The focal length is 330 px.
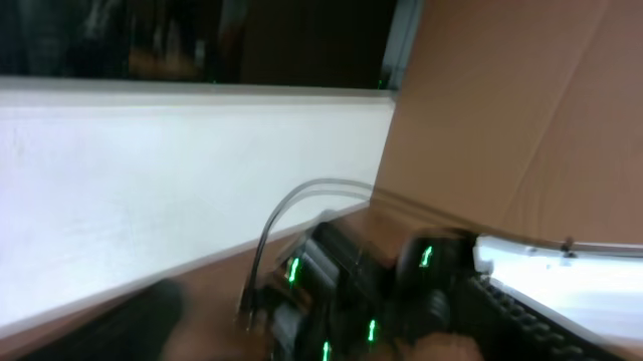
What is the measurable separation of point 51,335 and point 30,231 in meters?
0.177

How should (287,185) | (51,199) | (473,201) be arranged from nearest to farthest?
1. (51,199)
2. (287,185)
3. (473,201)

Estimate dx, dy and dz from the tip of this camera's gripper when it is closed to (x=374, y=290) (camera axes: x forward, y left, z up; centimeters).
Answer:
(17.0, -4.2, -5.5)

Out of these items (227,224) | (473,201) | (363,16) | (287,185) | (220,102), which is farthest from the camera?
(363,16)

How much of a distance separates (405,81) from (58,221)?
0.914 m

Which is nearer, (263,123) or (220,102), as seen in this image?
(220,102)

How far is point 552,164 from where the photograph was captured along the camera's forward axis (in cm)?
77.5

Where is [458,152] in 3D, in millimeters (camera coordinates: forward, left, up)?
(931, -384, 80)

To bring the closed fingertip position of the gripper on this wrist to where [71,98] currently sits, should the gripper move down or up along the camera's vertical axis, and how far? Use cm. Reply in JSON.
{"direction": "up", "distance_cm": 14.8}

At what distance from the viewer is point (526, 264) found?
230 mm

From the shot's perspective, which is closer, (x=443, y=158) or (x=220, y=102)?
(x=220, y=102)

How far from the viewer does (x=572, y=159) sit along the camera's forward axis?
74.5 cm

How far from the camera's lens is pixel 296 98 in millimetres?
735

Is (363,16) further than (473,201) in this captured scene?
Yes

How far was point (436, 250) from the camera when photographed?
0.266 m

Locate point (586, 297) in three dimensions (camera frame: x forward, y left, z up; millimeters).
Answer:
(206, -167, -74)

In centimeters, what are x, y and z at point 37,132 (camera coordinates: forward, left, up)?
(43.5, 38.6, 6.5)

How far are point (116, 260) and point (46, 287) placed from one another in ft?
0.331

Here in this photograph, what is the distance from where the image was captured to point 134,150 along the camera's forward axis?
53.3cm

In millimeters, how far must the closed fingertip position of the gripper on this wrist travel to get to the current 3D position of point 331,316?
195

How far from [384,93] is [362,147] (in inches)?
6.97

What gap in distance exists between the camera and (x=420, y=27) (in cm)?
94.5

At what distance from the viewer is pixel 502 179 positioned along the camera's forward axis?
33.80 inches

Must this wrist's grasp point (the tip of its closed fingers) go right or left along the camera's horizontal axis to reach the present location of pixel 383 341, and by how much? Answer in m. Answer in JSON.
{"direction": "right", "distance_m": 0.047}

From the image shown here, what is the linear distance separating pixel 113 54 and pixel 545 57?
0.966m

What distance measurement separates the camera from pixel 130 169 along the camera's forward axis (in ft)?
1.775

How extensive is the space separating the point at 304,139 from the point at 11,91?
0.530 meters
